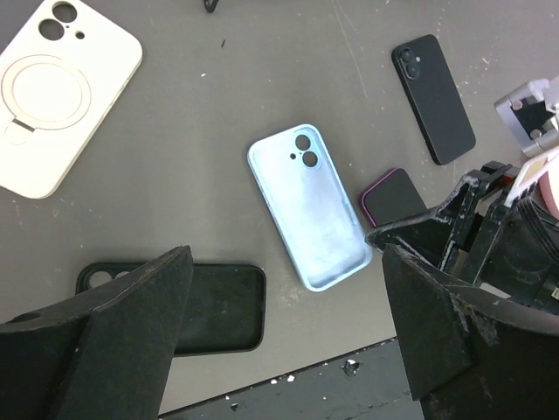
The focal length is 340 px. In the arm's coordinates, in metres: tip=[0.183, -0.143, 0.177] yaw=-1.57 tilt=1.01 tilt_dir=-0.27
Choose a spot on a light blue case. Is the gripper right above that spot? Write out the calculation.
Light blue case: at (320, 231)
Where the gripper would land: (216, 246)
Gap right in the picture ≈ 0.103 m
Gap up in the picture ≈ 0.014 m
Picture right, in the arm's axes = (cos(yaw), sin(yaw)) = (cos(-1.57), sin(-1.57)) = (0.001, -1.000)
Picture up, in the arm's axes = (-sin(yaw), cos(yaw)) = (1.000, 0.001)
Move = gap right × picture right + gap up × picture up = 0.103 × (0.001, -1.000) + 0.014 × (1.000, 0.001) = (0.014, -0.103) m
Target = tip + move = (0.183, -0.143) + (0.014, -0.103) = (0.197, -0.246) m
Distance to move = √(0.014² + (-0.103)²) = 0.104 m
Lined up (within 0.02 m)? 0.104 ≥ 0.02, so no
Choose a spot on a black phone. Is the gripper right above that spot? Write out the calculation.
Black phone: at (390, 200)
Where the gripper would land: (216, 246)
Gap right in the picture ≈ 0.188 m
Gap up in the picture ≈ 0.048 m
Picture right, in the arm's axes = (cos(yaw), sin(yaw)) = (cos(-1.57), sin(-1.57)) = (0.001, -1.000)
Picture up, in the arm's axes = (-sin(yaw), cos(yaw)) = (1.000, 0.001)
Move = gap right × picture right + gap up × picture up = 0.188 × (0.001, -1.000) + 0.048 × (1.000, 0.001) = (0.048, -0.188) m
Target = tip + move = (0.183, -0.143) + (0.048, -0.188) = (0.231, -0.331) m
Distance to move = √(0.048² + (-0.188)²) = 0.194 m
Lined up (within 0.02 m)? 0.194 ≥ 0.02, so no
